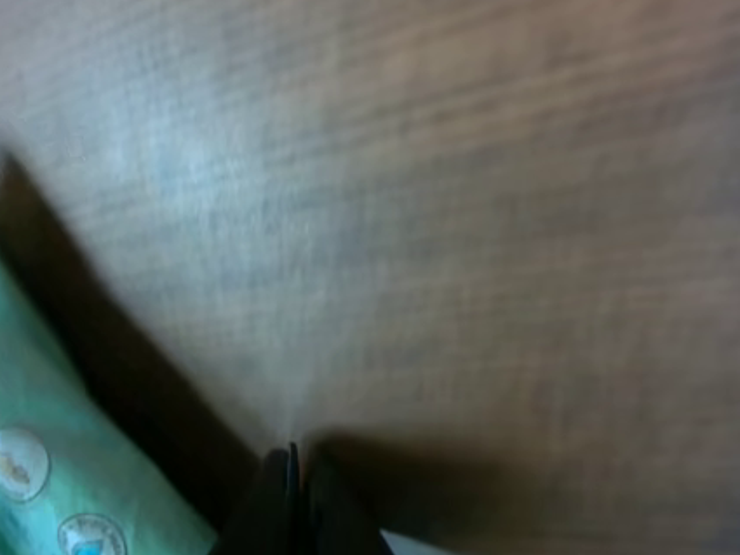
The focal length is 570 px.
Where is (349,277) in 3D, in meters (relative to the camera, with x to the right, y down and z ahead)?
(-0.004, 0.000, 0.089)

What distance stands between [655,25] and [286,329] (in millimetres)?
66

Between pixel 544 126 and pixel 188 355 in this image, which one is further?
pixel 188 355

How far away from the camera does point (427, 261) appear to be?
84mm

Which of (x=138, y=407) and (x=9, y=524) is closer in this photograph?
(x=9, y=524)

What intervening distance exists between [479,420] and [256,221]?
47 millimetres

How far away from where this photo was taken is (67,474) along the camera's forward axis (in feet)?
0.281

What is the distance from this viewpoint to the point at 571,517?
0.085 metres

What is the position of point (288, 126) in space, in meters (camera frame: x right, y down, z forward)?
(-0.013, -0.024, 0.087)

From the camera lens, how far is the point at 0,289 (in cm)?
9.5

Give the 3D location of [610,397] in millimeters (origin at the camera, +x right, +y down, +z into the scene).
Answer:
(32, 16, 80)

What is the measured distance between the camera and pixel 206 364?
0.101 meters

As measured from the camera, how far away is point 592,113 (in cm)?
7.4

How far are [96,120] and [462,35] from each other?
67mm

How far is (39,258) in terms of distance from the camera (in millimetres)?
111

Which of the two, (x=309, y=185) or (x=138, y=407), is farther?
(x=138, y=407)

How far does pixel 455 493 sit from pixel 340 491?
23 mm

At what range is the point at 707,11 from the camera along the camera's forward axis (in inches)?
2.70

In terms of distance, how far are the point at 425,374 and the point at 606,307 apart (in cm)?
2.7

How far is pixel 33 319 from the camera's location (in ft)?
0.323

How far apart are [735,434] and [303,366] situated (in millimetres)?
60
